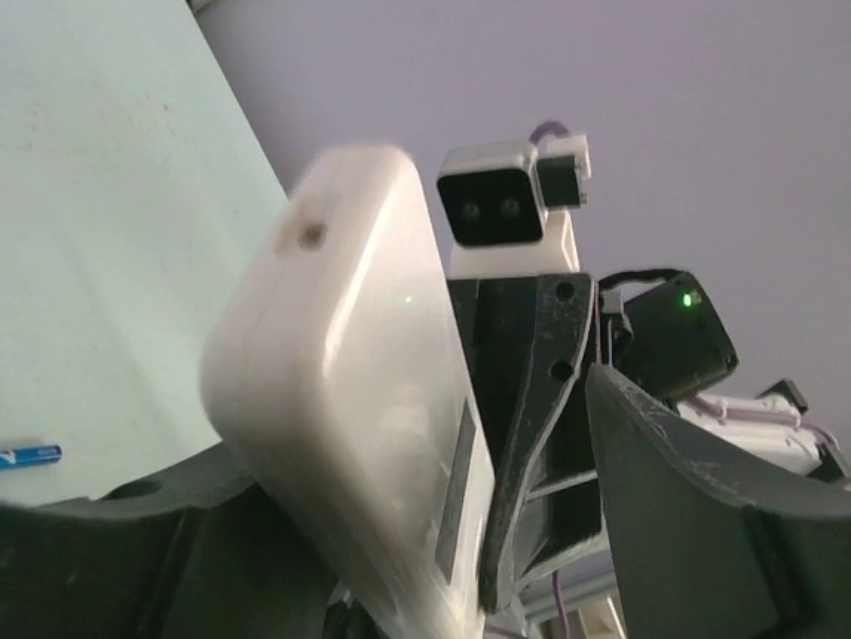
Robot, how far forward along the tool axis is the blue battery from your fingertips? Measure in mm. Answer in JSON.
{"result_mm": 43}

Where is the blue battery left-right relative to the gripper fingers, and how far? Measure in mm. Answer in JSON. Positive means left.
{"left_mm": 246}

